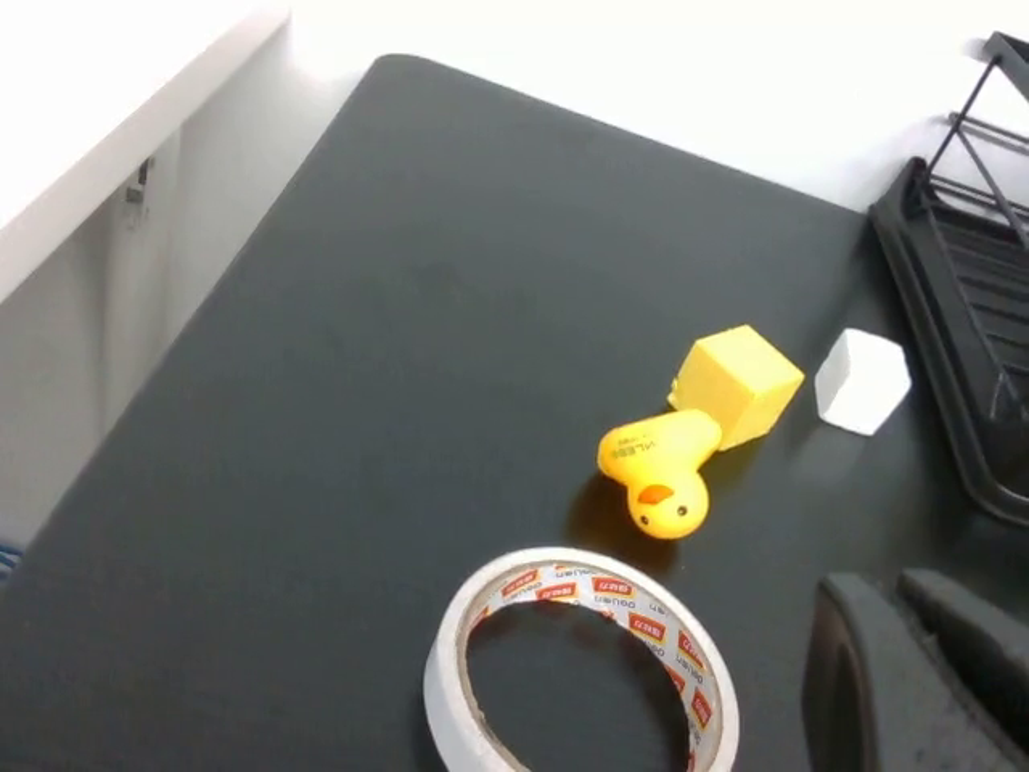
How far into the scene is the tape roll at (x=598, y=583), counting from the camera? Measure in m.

0.332 metres

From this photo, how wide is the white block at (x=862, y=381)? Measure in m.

0.042 metres

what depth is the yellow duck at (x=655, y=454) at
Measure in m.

0.364 metres

